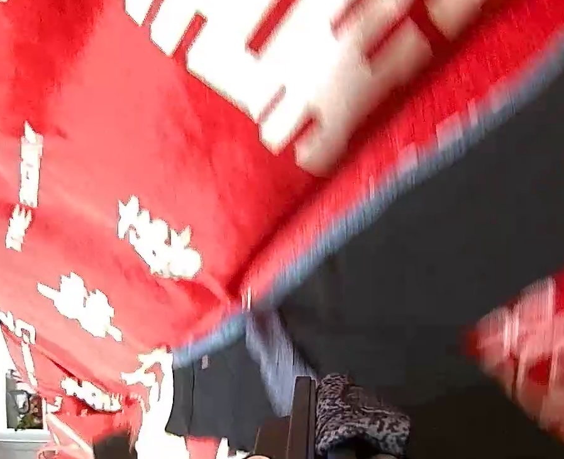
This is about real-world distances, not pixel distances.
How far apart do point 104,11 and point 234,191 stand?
0.256m

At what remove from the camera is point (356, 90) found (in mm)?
334

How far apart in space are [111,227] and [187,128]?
0.247m

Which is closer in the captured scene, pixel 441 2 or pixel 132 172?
pixel 441 2

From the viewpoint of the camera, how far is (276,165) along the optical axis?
0.409 metres

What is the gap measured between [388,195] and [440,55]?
0.136 meters

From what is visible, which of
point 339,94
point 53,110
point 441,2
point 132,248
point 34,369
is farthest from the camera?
point 34,369

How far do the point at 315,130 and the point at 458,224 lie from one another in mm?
169

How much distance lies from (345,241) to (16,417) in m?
3.590

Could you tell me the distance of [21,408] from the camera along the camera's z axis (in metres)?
2.532

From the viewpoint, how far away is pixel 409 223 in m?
0.308

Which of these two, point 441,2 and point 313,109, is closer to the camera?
point 441,2

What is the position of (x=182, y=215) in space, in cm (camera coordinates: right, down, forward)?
(-12.8, -2.1, 49.3)

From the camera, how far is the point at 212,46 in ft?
1.090

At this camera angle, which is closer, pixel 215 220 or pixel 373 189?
pixel 373 189

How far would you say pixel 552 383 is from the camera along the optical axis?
17.9 cm

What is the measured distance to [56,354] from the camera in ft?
3.408

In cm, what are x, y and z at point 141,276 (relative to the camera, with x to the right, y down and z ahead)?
(-25.2, 7.7, 65.8)

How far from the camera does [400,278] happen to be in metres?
0.305

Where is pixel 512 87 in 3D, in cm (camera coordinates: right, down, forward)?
(16.6, -11.3, 24.0)

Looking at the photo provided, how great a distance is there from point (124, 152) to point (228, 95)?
0.173 m

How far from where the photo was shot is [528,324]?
0.205 meters

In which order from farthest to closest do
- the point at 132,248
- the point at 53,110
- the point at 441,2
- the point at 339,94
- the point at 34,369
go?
the point at 34,369 → the point at 132,248 → the point at 53,110 → the point at 339,94 → the point at 441,2
